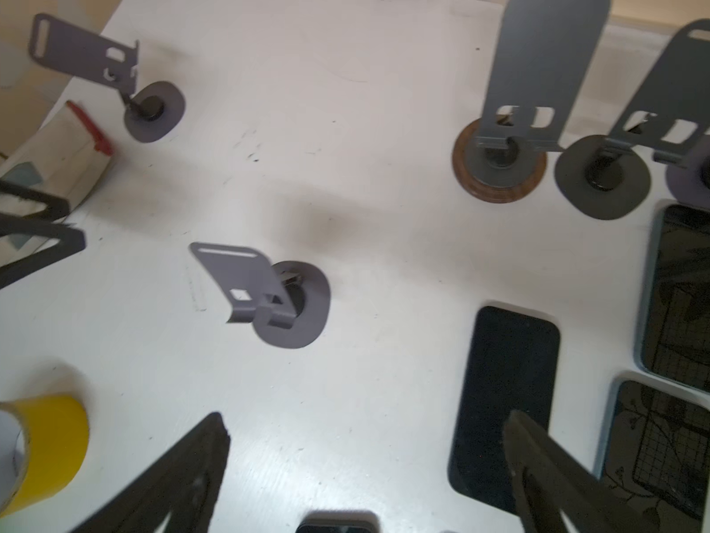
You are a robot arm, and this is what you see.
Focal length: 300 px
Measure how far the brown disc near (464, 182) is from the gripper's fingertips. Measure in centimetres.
26.8 cm
